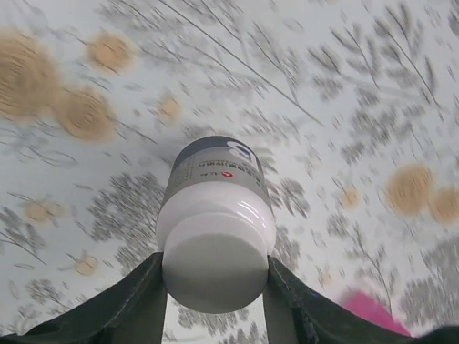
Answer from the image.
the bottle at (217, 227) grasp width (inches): 2
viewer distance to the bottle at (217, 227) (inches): 5
